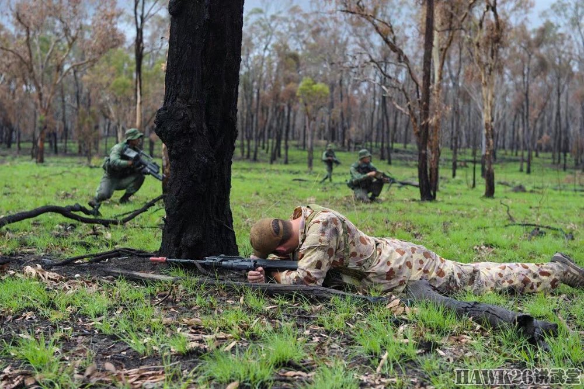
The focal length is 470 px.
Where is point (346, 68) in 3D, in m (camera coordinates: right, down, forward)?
(1.76, -4.09, 15.41)

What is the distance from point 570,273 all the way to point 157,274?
4.01m

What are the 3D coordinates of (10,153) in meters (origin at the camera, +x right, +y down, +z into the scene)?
(-23.82, -3.44, 40.12)

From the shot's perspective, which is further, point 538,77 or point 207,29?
point 538,77

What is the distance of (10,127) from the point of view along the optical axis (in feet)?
155

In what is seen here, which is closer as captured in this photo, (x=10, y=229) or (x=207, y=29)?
(x=207, y=29)

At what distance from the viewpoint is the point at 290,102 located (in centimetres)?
3975

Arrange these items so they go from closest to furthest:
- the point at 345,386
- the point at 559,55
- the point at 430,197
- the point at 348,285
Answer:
the point at 345,386, the point at 348,285, the point at 430,197, the point at 559,55

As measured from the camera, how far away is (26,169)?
66.9 feet

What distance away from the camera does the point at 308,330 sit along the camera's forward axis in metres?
3.53

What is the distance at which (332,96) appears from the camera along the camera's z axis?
53688mm

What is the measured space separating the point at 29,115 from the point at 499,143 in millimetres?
67820

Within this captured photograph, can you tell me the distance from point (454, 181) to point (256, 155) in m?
18.8

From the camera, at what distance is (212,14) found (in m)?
4.66

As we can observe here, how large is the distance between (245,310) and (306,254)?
2.30 feet

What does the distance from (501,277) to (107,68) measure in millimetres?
41576

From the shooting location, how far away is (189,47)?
15.3ft

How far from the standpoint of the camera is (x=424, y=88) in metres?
13.9

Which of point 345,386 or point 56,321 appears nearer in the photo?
point 345,386

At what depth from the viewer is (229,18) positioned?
4.79 metres

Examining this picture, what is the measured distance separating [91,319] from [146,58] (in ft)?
143

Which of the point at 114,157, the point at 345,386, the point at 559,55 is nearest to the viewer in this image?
the point at 345,386

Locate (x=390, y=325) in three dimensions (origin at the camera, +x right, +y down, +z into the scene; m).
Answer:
(0.76, 1.00, 3.62)
